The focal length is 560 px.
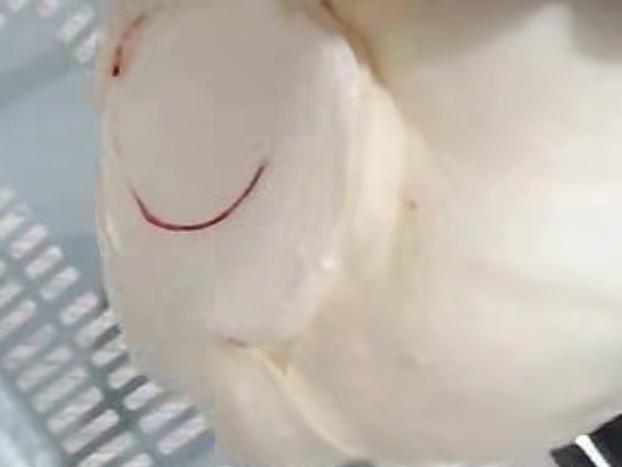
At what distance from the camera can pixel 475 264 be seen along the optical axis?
0.061 meters

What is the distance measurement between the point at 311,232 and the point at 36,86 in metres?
0.255

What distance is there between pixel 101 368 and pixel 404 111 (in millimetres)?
250

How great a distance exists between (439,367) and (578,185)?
26mm

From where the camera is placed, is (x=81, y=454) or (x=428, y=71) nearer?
(x=428, y=71)

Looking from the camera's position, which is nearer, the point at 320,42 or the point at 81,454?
the point at 320,42

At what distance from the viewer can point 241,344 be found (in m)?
0.075

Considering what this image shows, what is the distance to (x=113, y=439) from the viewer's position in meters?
0.273

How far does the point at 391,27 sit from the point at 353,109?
0.45 inches

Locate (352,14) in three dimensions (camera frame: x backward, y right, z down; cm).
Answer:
(-6.7, 0.5, -2.7)

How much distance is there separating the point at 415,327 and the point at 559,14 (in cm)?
3.8

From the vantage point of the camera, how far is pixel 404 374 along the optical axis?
6.7 cm

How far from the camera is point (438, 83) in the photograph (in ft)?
0.206

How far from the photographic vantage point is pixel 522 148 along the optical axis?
0.198ft

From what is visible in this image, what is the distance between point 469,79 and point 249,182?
0.030m

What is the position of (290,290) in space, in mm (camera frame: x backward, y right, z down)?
(-69, -2, 7)

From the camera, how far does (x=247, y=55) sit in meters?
0.071

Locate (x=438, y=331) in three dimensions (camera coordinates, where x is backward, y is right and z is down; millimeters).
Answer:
(-63, 14, 11)

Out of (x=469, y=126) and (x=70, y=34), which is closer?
(x=469, y=126)

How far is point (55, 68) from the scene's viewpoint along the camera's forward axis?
10.68 inches

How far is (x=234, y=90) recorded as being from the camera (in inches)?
2.84
